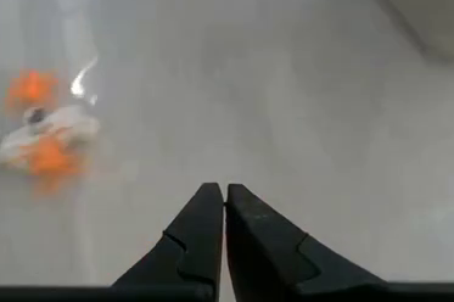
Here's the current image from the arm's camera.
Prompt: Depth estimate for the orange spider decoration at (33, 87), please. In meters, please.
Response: Estimated at 0.213 m.

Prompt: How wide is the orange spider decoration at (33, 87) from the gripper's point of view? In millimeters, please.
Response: It's about 25 mm across.

